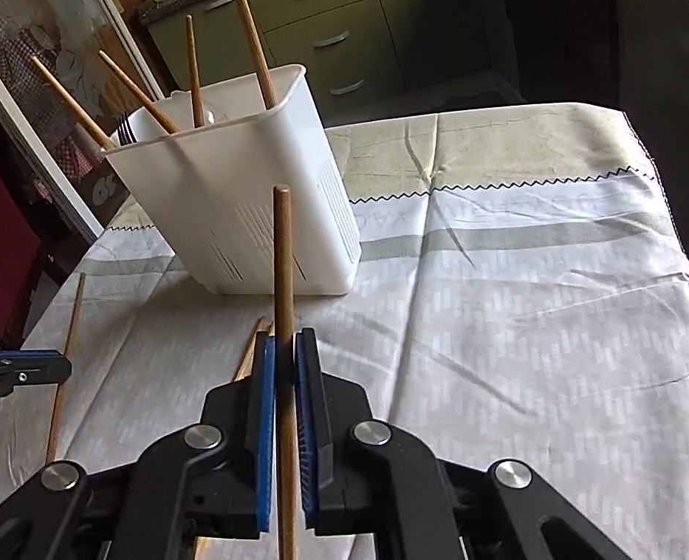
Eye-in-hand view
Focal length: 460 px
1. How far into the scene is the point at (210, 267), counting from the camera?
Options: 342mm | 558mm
342mm
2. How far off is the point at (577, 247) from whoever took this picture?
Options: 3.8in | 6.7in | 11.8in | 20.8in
11.8in
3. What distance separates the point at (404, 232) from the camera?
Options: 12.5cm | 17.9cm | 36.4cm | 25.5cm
36.4cm
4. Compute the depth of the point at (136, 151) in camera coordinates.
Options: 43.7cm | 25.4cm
25.4cm
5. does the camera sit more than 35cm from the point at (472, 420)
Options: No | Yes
No
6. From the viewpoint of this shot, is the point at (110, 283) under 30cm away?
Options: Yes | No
No
